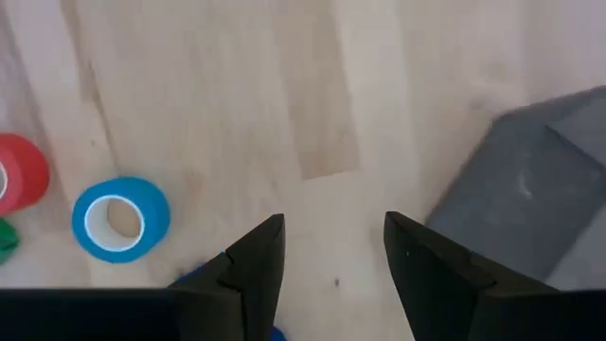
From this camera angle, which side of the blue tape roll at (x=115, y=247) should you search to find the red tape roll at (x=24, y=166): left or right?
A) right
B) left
B
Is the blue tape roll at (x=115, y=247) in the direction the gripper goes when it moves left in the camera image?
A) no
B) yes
B
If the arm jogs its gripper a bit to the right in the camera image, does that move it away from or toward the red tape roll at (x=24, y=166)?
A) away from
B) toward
A
